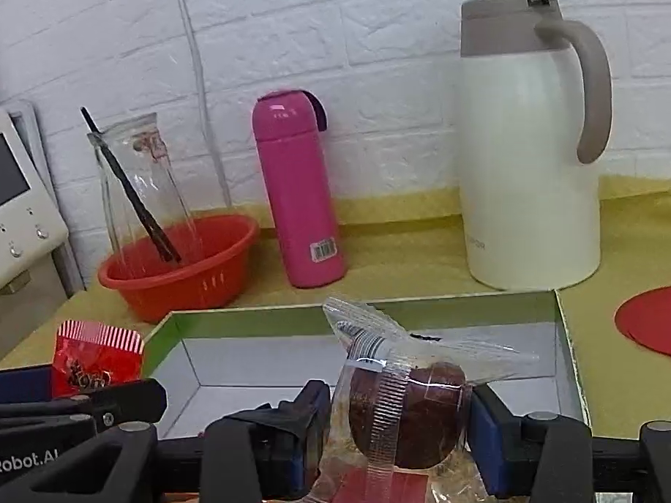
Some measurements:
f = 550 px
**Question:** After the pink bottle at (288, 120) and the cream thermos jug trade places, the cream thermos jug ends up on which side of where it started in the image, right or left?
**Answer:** left

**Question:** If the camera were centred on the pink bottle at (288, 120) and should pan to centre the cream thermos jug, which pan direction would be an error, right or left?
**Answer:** left

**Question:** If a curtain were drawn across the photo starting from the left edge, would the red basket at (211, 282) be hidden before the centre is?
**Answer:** yes

